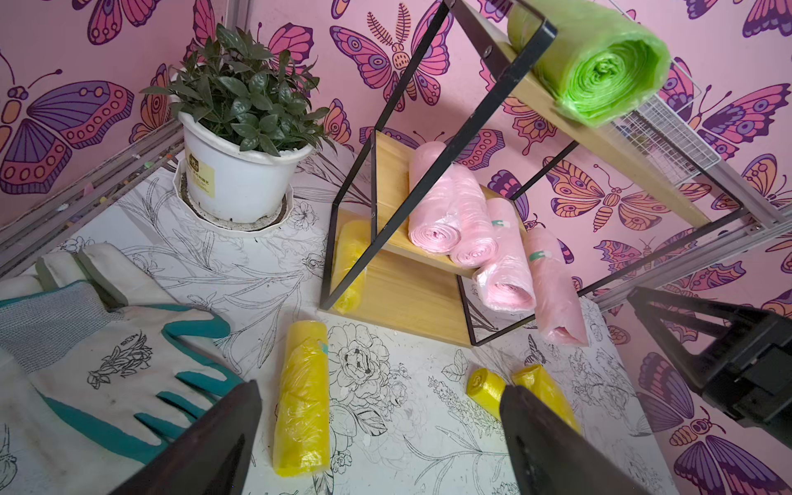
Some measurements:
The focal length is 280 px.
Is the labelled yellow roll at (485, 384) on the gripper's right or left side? I'm going with right.
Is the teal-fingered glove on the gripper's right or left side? I'm going with left.
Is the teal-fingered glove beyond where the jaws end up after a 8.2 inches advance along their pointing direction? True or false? false
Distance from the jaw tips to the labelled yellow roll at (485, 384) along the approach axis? About 8.8 inches, forward only.
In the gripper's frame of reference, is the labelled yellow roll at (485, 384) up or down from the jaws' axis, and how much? You'd move 11.1 inches down.
